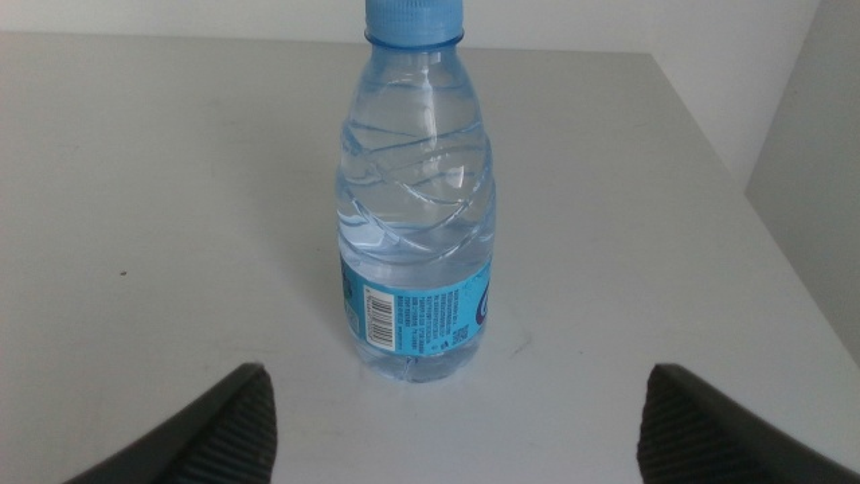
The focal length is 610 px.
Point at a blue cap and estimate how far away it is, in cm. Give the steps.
Pixel: (407, 22)
Edge pixels: (367, 23), (461, 23)
Size in the image = 461 - 367 = 94 px
True size ≈ 3.0 cm
Distance from the camera = focal length × true size / size in the image = 610 × 3.0 / 94 = 19.5 cm
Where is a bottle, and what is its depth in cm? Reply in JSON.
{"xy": [417, 186], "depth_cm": 21.6}
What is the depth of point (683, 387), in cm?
10.3
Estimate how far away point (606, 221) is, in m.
0.387
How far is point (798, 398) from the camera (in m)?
0.284
